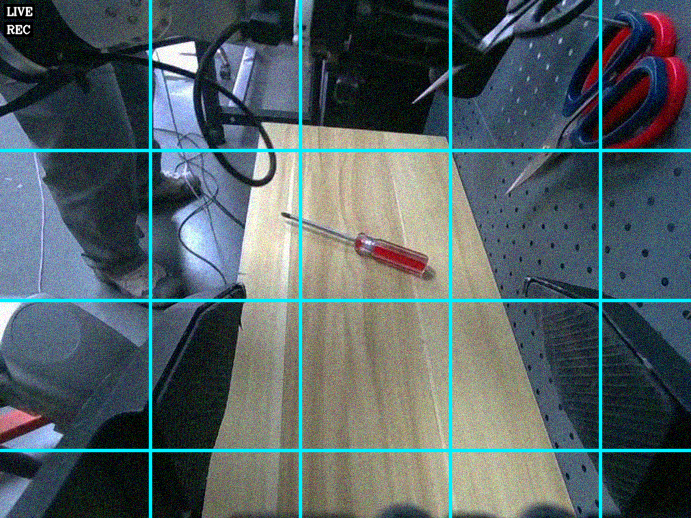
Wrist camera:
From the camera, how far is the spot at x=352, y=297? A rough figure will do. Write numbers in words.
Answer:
Four hundred forty-eight millimetres.
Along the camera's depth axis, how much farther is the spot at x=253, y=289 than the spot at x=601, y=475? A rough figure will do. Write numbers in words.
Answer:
Three hundred sixty-six millimetres.
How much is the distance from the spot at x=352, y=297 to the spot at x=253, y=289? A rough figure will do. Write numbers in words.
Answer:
One hundred four millimetres.
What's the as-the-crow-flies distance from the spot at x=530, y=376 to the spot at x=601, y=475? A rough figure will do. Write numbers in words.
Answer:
Three hundred sixty-two millimetres.
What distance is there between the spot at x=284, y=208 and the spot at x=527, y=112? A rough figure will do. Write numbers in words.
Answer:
Two hundred ninety-four millimetres.
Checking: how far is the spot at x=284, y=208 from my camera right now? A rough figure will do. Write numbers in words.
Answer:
Five hundred thirty-one millimetres.
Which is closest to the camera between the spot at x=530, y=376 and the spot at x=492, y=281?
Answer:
The spot at x=530, y=376.
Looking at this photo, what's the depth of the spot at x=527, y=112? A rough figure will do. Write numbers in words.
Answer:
Four hundred forty-one millimetres.
